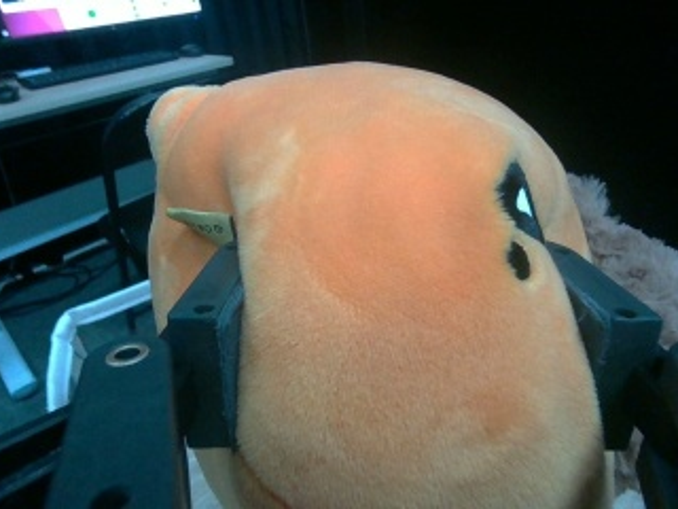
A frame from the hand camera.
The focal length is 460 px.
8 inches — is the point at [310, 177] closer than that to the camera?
yes
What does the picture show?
An orange plush toy sits between the dark jaws of a gripper, with a desk, keyboard and screen in the background.
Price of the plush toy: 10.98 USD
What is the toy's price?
The plush toy's price is 10.98 USD.
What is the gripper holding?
It is holding an orange plush toy.
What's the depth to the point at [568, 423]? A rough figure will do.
roughly 3 inches
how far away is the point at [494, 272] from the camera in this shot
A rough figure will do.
roughly 3 inches
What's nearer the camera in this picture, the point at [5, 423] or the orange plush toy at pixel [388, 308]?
the orange plush toy at pixel [388, 308]
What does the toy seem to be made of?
It seems to be made of soft, fuzzy plush fabric.
